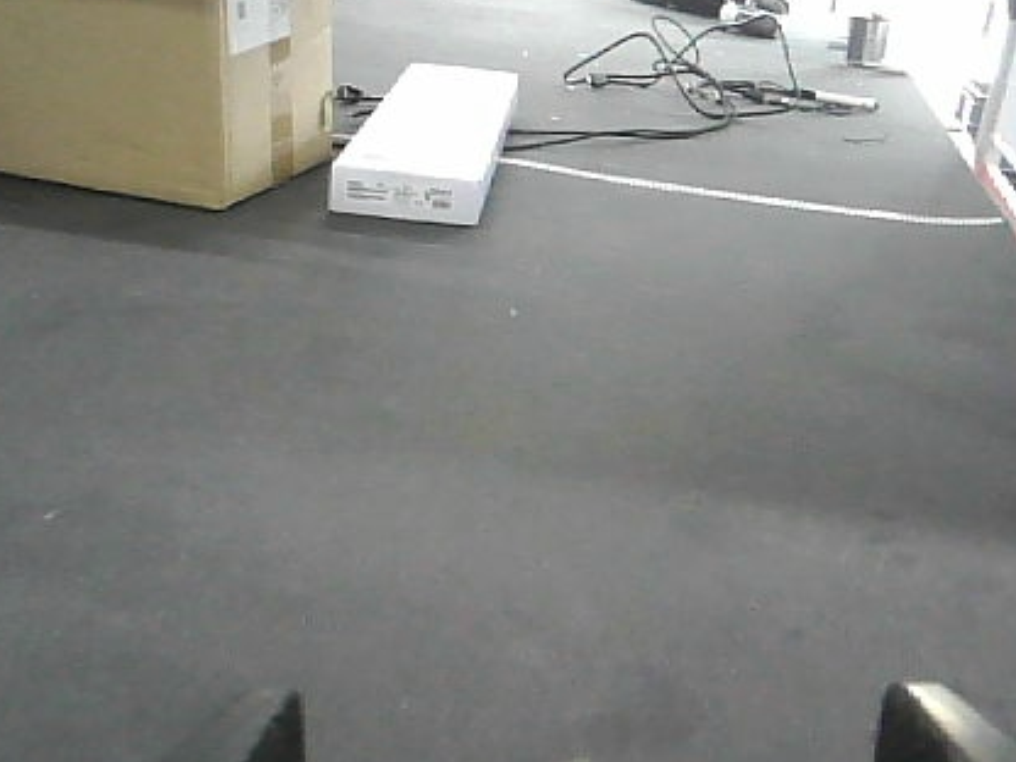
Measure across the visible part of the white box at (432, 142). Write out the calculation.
Actual span ≈ 14.3 cm
Edges: (355, 134), (498, 150)
Span in the image = sqrt((498 - 355)^2 + (150 - 134)^2) = 144 px
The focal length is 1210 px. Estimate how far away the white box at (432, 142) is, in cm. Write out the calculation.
Depth = focal length * actual span / span in the image = 1210 * 14.3 / 144 = 120.2 cm
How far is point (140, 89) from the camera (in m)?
1.05
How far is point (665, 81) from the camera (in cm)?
201.9
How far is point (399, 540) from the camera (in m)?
0.62
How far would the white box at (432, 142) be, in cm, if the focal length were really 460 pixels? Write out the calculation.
Depth = focal length * actual span / span in the image = 460 * 14.3 / 144 = 45.7 cm
